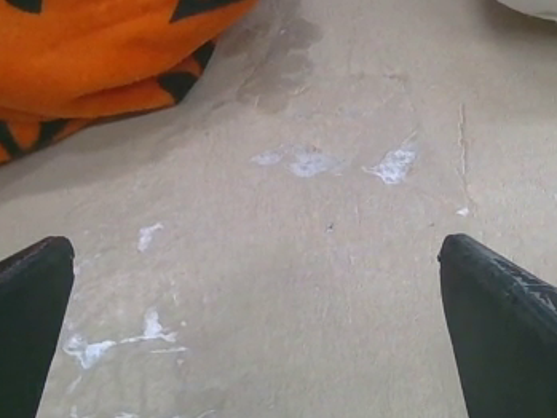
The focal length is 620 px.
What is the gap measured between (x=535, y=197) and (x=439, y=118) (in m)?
0.053

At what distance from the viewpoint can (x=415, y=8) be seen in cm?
30.3

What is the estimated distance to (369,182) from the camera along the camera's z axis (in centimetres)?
26.2

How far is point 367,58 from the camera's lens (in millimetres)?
291

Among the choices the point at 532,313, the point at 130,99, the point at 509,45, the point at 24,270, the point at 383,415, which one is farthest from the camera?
the point at 509,45

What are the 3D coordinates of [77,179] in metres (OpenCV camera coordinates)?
(-0.087, -0.013, 0.269)

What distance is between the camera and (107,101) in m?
0.254

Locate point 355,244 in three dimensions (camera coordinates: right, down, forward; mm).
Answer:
(31, 14, 251)

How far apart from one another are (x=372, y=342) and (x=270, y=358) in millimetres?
38

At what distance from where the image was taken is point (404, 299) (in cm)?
24.1

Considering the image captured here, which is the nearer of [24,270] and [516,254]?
[24,270]

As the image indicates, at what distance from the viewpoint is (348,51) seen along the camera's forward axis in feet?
0.962

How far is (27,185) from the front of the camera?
10.55 inches

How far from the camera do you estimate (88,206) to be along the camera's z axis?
263 millimetres

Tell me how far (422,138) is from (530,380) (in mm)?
185

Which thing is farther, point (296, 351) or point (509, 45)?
point (509, 45)

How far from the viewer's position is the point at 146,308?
0.243m

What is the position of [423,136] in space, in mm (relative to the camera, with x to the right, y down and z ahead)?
(64, -32, 271)

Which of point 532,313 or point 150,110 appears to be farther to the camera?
point 150,110

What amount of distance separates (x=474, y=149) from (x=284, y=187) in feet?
0.277

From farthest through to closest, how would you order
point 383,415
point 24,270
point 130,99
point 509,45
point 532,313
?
1. point 509,45
2. point 130,99
3. point 383,415
4. point 24,270
5. point 532,313

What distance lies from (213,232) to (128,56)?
3.07 inches

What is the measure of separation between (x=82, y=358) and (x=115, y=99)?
0.335 ft
